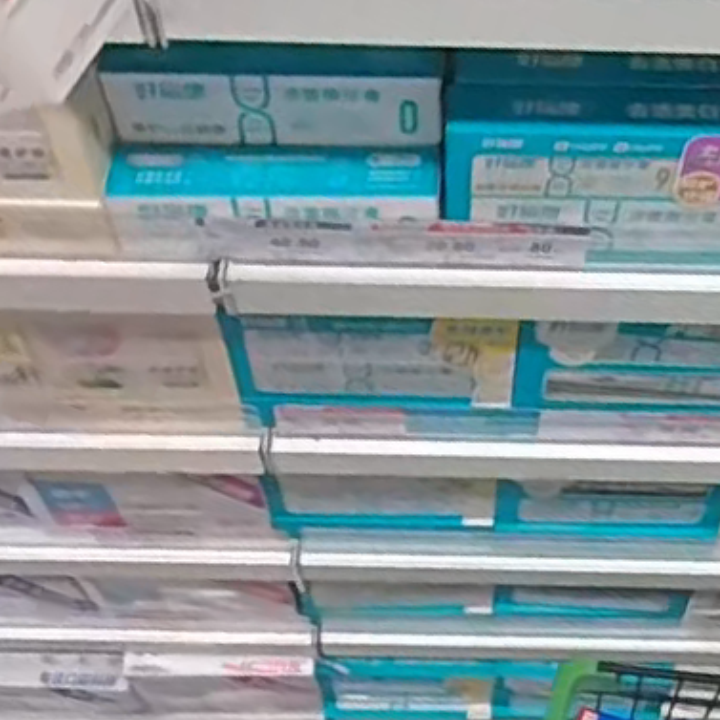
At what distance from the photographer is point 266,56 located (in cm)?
65.7

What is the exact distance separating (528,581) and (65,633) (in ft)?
1.832

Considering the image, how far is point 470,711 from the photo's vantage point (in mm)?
1350

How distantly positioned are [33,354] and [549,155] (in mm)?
423

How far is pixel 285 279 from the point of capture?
72.1 cm

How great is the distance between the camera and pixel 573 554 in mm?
1075

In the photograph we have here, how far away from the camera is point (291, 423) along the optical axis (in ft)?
2.916

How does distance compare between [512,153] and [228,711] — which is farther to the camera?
[228,711]

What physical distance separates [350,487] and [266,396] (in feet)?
0.549

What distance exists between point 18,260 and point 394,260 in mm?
254

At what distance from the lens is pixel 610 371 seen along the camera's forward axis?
2.618ft

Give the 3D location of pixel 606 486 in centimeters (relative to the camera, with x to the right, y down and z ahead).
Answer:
(22.4, 11.5, 95.4)

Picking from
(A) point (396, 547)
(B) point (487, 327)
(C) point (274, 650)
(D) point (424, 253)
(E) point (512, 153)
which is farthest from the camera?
(C) point (274, 650)

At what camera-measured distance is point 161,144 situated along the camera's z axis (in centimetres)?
71.5

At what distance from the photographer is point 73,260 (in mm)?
738

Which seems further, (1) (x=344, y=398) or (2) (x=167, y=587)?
(2) (x=167, y=587)

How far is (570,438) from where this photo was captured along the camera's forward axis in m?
0.869

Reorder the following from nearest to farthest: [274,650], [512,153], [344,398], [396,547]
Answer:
1. [512,153]
2. [344,398]
3. [396,547]
4. [274,650]

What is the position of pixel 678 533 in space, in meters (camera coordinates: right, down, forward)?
(0.312, 0.170, 1.018)

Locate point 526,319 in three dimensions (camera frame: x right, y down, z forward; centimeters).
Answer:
(12.0, -2.9, 76.2)

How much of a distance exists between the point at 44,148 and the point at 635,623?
84.0cm

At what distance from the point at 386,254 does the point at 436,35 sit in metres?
0.156
